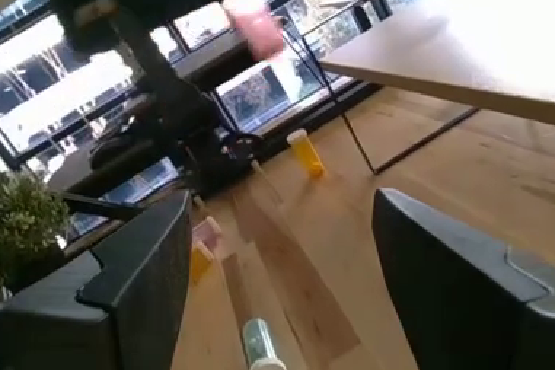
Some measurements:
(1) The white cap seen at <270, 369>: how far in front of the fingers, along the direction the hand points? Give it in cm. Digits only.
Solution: 15.3
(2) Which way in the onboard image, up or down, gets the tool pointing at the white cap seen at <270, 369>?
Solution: down
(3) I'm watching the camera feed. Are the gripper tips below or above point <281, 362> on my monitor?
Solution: above
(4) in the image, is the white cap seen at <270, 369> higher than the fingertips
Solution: no
